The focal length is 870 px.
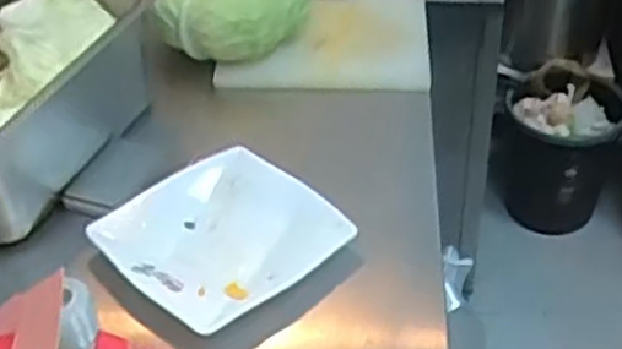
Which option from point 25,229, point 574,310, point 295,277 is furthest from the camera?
point 574,310

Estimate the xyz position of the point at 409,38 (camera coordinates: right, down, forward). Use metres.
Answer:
(0.132, -0.180, 1.168)

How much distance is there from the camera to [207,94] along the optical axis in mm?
1181

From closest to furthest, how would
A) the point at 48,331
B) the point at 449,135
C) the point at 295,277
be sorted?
the point at 48,331, the point at 295,277, the point at 449,135

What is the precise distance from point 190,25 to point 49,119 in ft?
0.697

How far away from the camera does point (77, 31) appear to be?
3.461 ft

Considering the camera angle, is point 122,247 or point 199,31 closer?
point 122,247

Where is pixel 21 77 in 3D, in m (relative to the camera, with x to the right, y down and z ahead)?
(-0.297, -0.099, 1.002)

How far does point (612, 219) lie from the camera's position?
2.030 metres

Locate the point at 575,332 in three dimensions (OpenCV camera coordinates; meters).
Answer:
(0.583, 0.349, 1.841)

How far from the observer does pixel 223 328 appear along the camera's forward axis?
80.9cm

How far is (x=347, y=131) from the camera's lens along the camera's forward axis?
121.3cm

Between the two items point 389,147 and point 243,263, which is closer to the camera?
point 243,263

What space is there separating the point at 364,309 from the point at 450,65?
2.174 feet

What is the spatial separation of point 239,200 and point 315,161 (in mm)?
306

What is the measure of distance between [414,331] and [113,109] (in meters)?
1.106

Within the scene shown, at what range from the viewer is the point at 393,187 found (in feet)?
4.206

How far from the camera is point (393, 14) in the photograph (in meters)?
1.252

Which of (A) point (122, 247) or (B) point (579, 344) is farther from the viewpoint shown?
(B) point (579, 344)

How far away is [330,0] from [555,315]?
0.962 m

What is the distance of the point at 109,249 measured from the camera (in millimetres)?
893

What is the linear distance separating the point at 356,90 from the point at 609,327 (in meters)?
1.020

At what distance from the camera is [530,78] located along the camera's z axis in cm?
201.0
